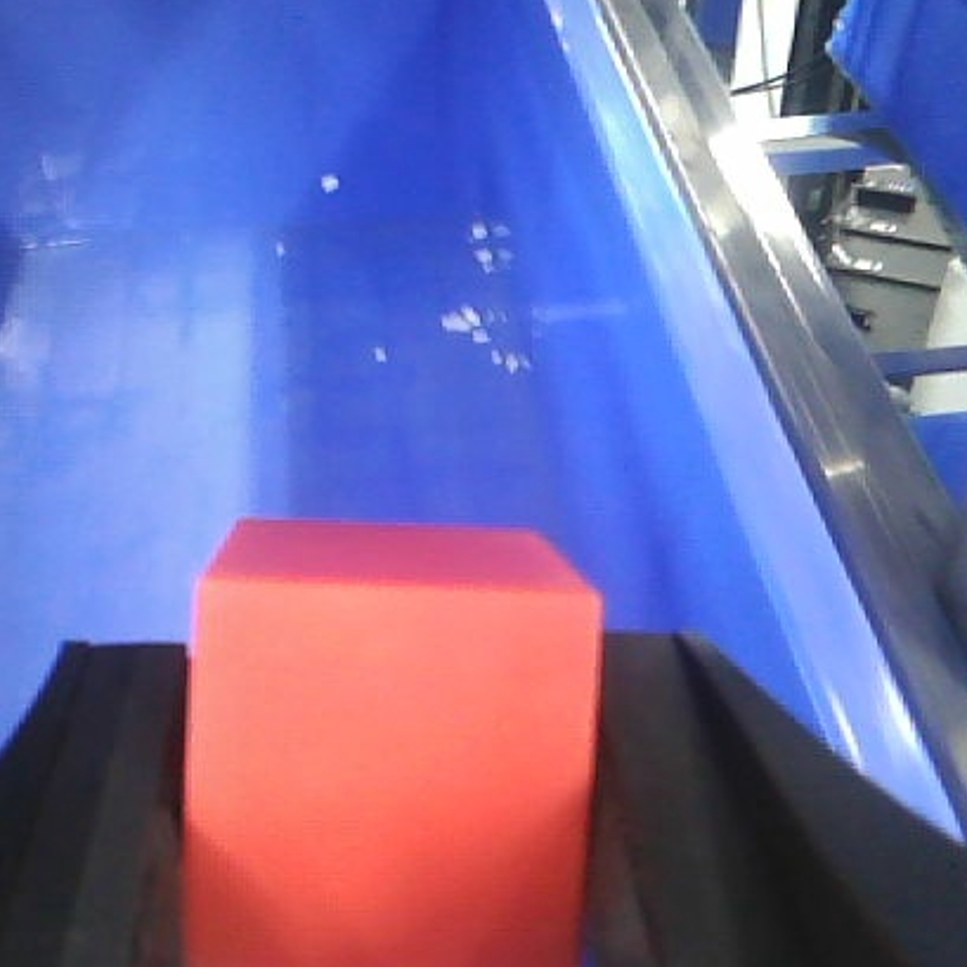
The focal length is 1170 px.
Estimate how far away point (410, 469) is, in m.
0.492
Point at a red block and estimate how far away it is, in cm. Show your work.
Pixel: (396, 745)
Edges: (188, 747), (594, 764)
Apparent size = sqrt((594 - 188)**2 + (764 - 747)**2) = 406 px
Real size ~ 3.4 cm
Distance = focal length * real size / apparent size = 1170 * 3.4 / 406 = 9.8 cm
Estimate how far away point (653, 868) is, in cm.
8.2
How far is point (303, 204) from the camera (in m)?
0.606
